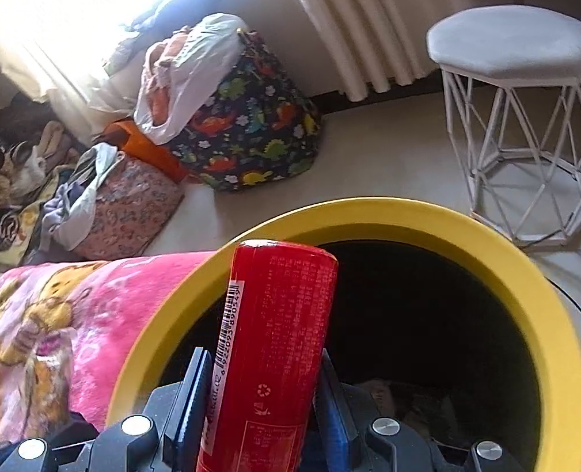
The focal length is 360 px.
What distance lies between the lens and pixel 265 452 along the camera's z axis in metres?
0.088

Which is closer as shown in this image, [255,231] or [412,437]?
[412,437]

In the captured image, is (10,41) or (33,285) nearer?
(33,285)

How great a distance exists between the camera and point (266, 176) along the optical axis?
1225mm

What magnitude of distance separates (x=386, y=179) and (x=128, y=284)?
2.799 ft

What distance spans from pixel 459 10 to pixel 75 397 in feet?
4.092

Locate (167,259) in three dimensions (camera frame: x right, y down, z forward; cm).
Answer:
(-12.8, 2.3, 35.4)

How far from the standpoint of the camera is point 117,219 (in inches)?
51.97

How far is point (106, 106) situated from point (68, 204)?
1.951 ft

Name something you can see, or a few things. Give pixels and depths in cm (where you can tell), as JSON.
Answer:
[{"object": "white wire stool", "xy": [522, 124]}, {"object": "red can", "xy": [269, 383], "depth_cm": 9.2}]

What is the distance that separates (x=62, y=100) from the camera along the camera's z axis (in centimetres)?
146.5

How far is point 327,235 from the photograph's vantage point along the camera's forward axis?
0.232m

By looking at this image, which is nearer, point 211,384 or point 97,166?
point 211,384

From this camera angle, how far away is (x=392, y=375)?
0.315 metres

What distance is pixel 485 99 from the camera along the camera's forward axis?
3.367 ft

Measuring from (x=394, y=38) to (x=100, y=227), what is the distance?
128.6 cm

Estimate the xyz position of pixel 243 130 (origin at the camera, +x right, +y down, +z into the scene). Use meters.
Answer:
(-0.142, -0.335, 1.076)

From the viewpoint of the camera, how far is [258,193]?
50.48 inches
